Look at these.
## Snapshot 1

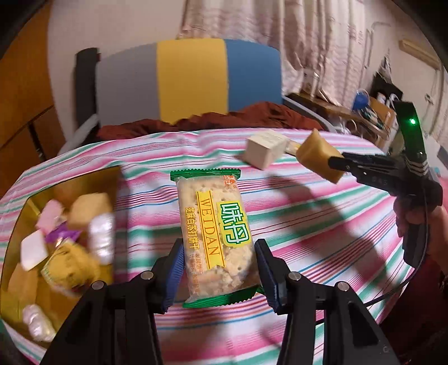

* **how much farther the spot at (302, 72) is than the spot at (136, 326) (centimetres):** 90.1
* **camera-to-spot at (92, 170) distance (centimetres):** 31.6
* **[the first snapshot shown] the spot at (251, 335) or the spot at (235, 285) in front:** spot at (235, 285)
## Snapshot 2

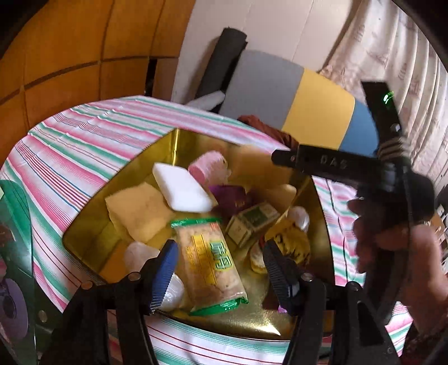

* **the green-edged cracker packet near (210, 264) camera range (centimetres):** 15.1
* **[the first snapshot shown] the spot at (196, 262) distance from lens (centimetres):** 10.0
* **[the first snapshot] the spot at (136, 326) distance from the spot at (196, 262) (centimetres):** 5.9
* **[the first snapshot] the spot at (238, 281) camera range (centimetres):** 9.6
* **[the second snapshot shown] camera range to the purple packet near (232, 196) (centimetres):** 22.8
